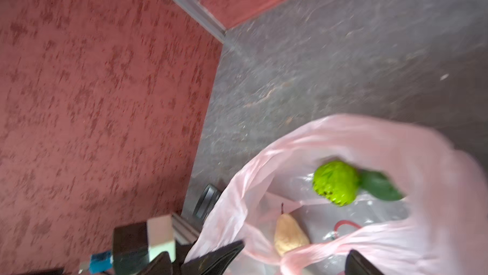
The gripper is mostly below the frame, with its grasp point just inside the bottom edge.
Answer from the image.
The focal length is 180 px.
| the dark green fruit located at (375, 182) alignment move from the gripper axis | Right 17.5cm / down 6.0cm. |
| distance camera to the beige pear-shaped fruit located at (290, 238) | 33.6cm. |
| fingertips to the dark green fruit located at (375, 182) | 24.3cm. |
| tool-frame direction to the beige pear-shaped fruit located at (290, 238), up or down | Down. |
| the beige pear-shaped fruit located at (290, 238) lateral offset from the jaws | Right 6.7cm. |
